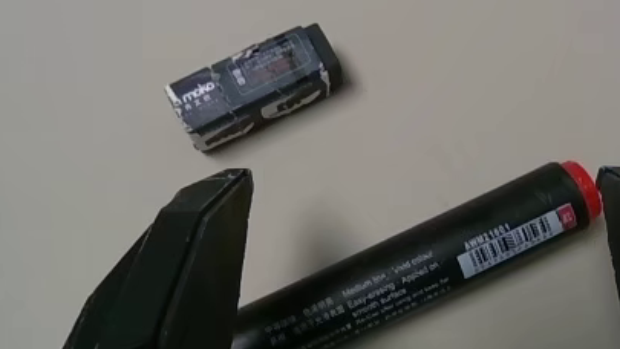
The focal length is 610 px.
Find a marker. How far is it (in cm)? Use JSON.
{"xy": [404, 280], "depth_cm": 13.9}
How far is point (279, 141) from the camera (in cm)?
16.3
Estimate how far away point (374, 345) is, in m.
0.147
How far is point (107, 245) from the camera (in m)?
0.153
